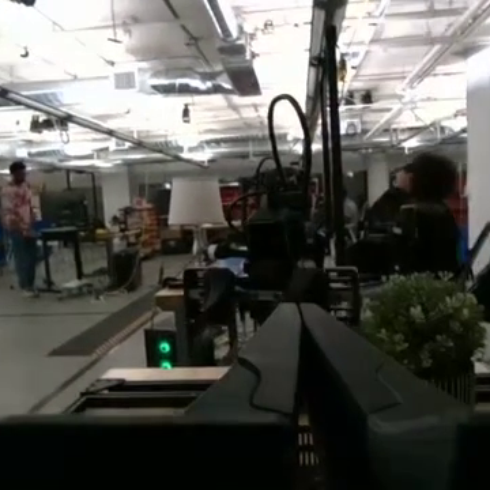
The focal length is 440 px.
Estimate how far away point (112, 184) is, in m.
5.660
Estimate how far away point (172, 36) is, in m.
4.314
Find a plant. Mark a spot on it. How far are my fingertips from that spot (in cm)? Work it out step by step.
Where the fingertips would meet: pixel (303, 325), depth ≈ 11.0 cm
Plant: pixel (421, 324), depth ≈ 53.4 cm
Forward = object depth − fingertip depth = 53.4 − 11.0 = 42.4 cm
Right of the fingertips ≈ 18.2 cm
Down from the fingertips ≈ 7.3 cm
Straight-line distance = √(forward² + right² + down²) = √(42.4² + 18.2² + 7.3²) = 46.7 cm
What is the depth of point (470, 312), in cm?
54.1
